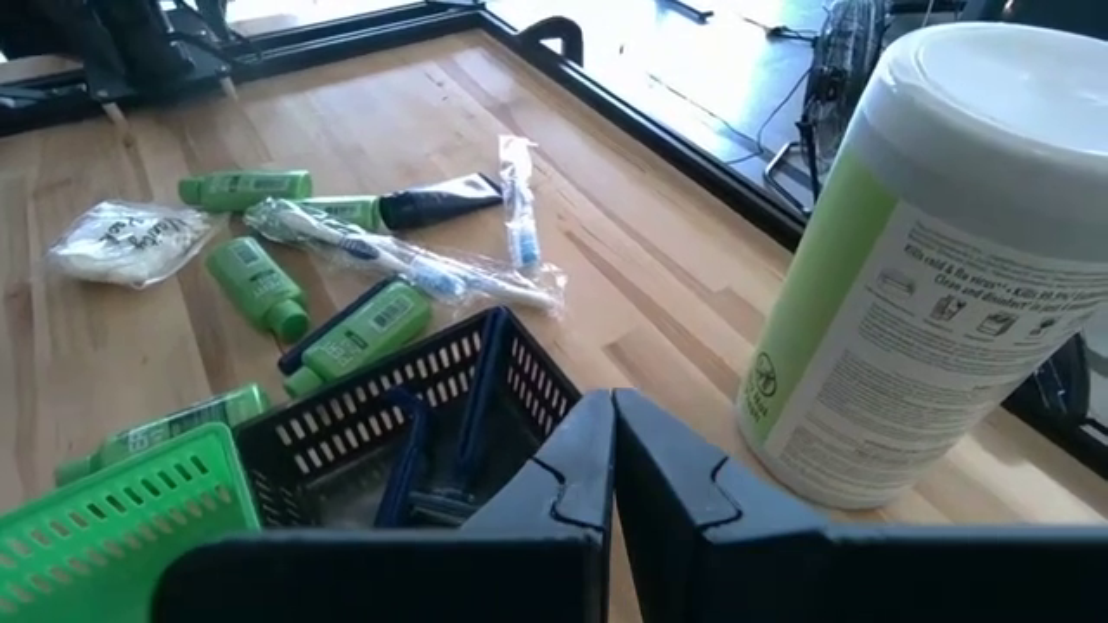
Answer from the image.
| viewer distance to the cap at (286, 317) | 35 cm |
| breadth of the green bottle at (264, 291) | 4 cm |
| the green bottle at (264, 291) camera range | 36 cm |
